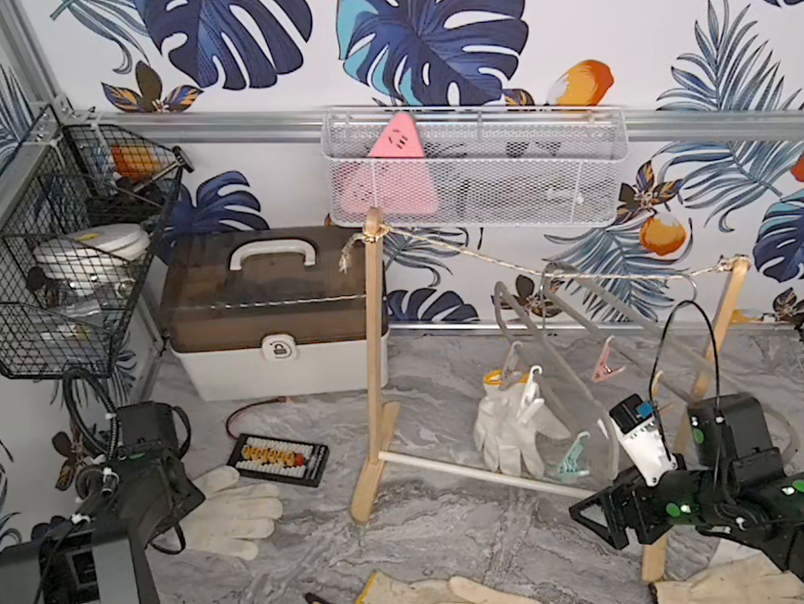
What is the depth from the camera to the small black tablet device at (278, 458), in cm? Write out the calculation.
True size ≈ 14.6 cm
Opposite edges: (230, 450), (325, 465)
Size in the image = √((325 - 230)² + (465 - 450)²) = 96 px
Focal length ≈ 690 px
Depth = focal length × true size / size in the image = 690 × 14.6 / 96 = 104.9 cm
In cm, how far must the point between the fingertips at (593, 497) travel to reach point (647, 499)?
10.6
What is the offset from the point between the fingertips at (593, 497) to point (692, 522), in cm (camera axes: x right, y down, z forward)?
7.5, 1.0, -11.8
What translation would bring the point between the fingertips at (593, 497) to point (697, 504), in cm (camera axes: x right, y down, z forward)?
7.4, -1.0, -13.4
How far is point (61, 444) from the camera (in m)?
1.008
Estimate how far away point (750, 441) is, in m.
0.632
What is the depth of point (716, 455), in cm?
65.0
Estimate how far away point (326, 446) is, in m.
1.069
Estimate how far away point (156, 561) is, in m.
0.959
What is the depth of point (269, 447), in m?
1.057
